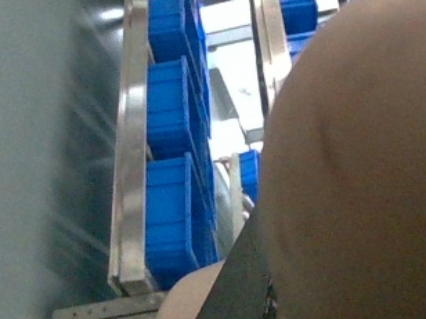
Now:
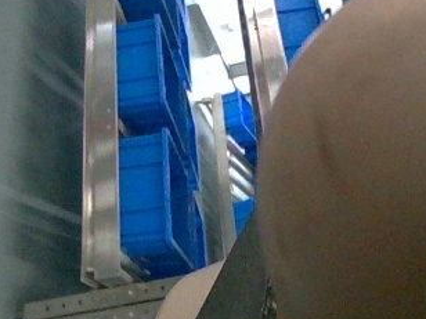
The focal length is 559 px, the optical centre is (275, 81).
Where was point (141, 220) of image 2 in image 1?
[164, 231]
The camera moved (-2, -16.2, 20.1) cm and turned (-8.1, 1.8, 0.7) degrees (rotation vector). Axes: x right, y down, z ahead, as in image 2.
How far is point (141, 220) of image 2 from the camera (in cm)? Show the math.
Same point in image 1: (164, 231)
Lens distortion: small
Without the rotation = (164, 231) rotated by (8.1, -1.8, -0.7) degrees = (150, 151)
Disparity in y = 151 − 220 = -69 px
Pixels from centre = 151 − 81 = 70 px
Depth = (focal length × move down − pixels from centre × move ahead) ÷ disparity = (559 × (-16.2) − 70 × 20.1) ÷ (-69) = (-9055.8 − 1407) ÷ (-69) = -10462.8 ÷ (-69) = 151.6 cm
